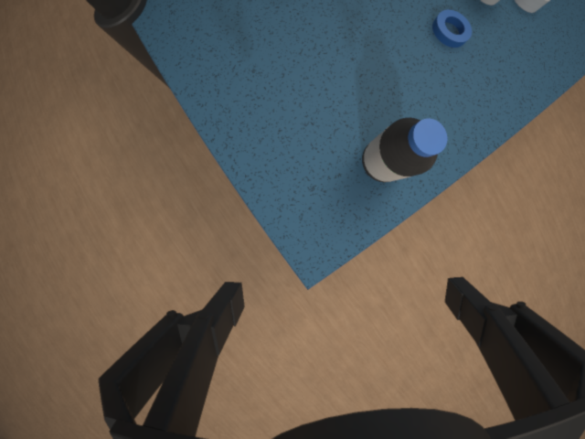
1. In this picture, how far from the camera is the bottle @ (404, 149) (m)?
0.256 m.
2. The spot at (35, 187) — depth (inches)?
44.8 in.
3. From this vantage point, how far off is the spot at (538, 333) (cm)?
9.2 cm.
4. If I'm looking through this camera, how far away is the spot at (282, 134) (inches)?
15.2 in.
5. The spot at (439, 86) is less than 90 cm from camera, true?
Yes.
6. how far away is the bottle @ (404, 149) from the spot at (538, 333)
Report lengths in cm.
19.5 cm.
